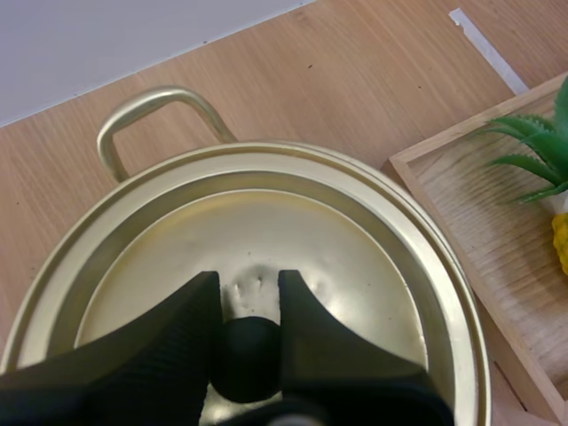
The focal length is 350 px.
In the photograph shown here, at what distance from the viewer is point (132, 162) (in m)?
0.229

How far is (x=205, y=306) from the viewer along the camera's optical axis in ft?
0.362

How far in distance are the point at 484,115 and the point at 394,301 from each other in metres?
0.149

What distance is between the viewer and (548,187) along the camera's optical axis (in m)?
0.192

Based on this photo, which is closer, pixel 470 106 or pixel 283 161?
pixel 283 161

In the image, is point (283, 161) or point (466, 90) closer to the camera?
point (283, 161)

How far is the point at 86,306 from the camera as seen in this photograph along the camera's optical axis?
13.4 cm

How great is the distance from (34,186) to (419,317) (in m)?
0.241

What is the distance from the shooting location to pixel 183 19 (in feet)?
0.856

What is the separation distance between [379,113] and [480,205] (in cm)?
9.1

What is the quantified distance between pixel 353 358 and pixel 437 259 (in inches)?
3.44

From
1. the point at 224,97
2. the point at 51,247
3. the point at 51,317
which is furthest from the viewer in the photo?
the point at 224,97

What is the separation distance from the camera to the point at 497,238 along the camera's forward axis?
0.210 meters

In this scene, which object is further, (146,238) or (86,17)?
(86,17)

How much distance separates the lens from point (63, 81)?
242 millimetres

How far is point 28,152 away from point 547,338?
1.120 ft

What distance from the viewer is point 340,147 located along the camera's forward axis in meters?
0.235

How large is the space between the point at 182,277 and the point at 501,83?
0.855ft

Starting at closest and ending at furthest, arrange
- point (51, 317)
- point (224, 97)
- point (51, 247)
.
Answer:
point (51, 317) < point (51, 247) < point (224, 97)

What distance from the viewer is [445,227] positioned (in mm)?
208

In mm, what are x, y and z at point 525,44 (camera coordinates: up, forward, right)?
(129, 264, 182)

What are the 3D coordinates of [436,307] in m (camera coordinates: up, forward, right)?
(-0.037, 0.134, 0.057)

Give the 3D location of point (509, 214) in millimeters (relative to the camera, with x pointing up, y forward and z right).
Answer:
(-2, 215, 138)
